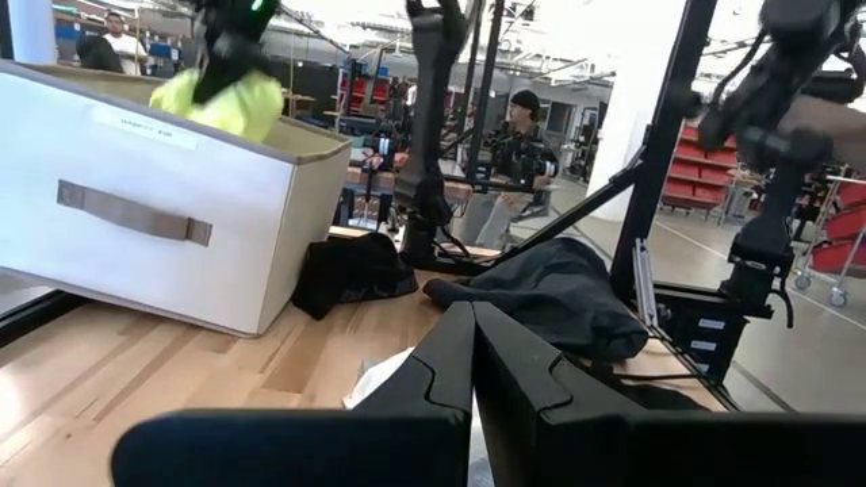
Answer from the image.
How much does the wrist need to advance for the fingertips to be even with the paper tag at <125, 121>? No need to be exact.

about 32 cm

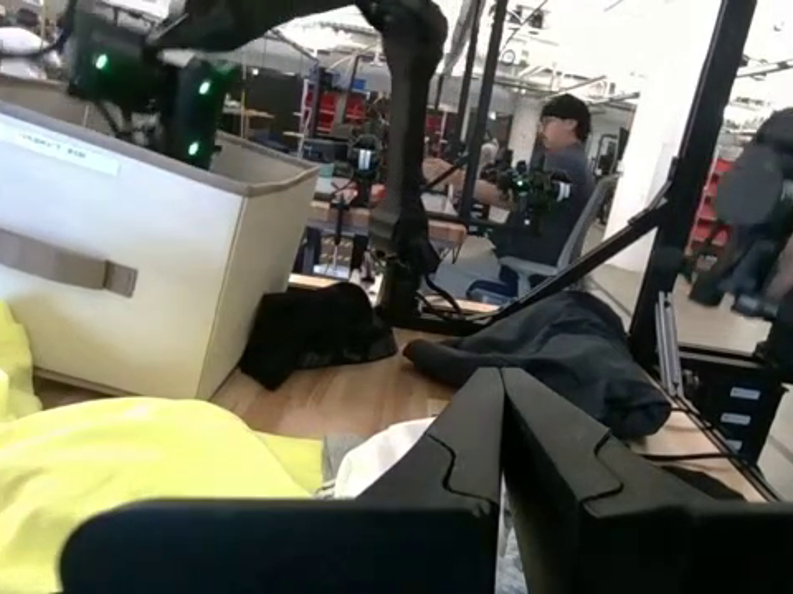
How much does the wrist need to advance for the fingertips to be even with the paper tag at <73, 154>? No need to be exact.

about 31 cm

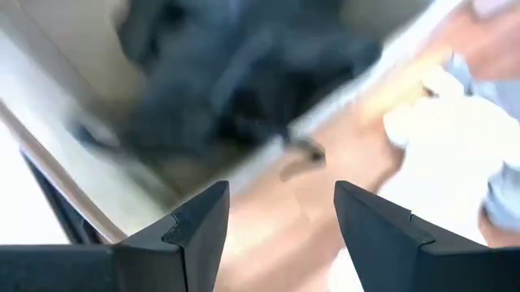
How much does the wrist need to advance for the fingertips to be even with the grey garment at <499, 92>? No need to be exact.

about 29 cm

